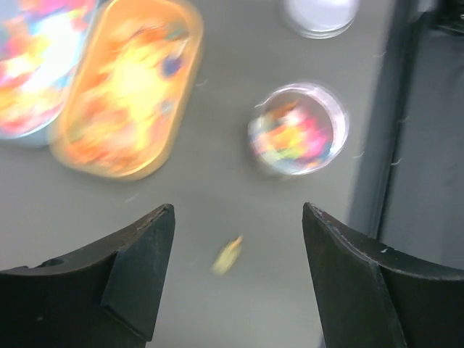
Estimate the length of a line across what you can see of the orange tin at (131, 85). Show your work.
Physical size ≈ 10.6 cm
Edges: (80, 68), (184, 103)
Size in the image = √((184 - 80)² + (103 - 68)²) = 110 px
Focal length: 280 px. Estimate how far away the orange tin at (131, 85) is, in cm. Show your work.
Depth = focal length · physical size / size in the image = 280 · 10.6 / 110 = 27.0 cm
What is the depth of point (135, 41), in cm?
31.8
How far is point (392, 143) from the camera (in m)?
0.329
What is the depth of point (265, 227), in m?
0.298
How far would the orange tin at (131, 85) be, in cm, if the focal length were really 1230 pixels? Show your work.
Depth = focal length · physical size / size in the image = 1230 · 10.6 / 110 = 118.5 cm
